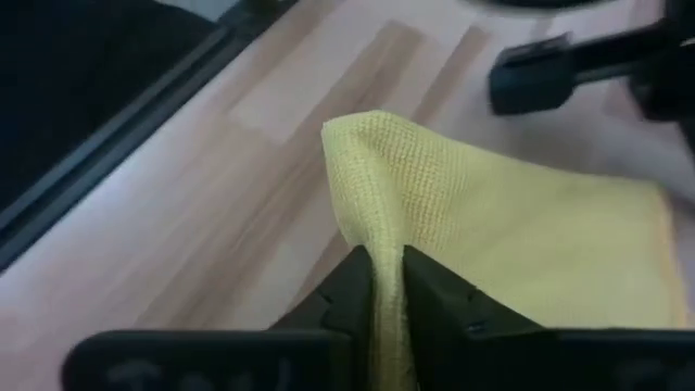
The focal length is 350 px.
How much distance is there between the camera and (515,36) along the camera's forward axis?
0.713ft

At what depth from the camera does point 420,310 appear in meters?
0.08

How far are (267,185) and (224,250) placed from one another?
3.4 centimetres

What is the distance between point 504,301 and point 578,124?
0.12 metres

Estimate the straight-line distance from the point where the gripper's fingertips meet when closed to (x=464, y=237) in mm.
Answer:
45

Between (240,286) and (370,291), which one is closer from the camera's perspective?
(370,291)

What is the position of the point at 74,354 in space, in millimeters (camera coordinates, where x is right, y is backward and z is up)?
(-28, -36, -16)

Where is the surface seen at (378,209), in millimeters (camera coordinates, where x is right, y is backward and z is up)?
(9, -109, -4)

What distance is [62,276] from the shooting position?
13.6 cm

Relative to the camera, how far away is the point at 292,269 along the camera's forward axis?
142 millimetres

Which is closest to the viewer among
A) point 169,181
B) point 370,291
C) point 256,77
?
point 370,291

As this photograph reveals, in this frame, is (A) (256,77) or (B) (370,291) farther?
(A) (256,77)

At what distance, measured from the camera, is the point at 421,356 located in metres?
0.08

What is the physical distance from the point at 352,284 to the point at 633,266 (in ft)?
0.43

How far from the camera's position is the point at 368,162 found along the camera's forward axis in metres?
0.12

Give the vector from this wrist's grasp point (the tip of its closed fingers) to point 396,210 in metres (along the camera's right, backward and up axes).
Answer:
(0.005, -0.005, 0.014)

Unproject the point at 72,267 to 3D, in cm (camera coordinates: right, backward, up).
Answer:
(-10.9, -13.8, -2.8)

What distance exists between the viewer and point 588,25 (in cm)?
22.7

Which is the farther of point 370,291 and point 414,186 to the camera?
point 414,186

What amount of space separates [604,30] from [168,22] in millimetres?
269

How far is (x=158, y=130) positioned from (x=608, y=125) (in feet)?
0.76

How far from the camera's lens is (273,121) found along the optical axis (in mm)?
176

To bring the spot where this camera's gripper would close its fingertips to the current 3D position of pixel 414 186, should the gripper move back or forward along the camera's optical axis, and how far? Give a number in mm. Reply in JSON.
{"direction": "forward", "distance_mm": 23}

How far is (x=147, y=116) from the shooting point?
171 millimetres

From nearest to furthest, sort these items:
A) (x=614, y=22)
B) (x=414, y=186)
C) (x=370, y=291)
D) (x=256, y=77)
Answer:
(x=370, y=291)
(x=414, y=186)
(x=256, y=77)
(x=614, y=22)

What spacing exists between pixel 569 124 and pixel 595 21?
0.322 ft

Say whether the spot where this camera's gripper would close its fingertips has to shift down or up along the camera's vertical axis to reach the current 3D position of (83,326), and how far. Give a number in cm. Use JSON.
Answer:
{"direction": "down", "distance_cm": 2.9}
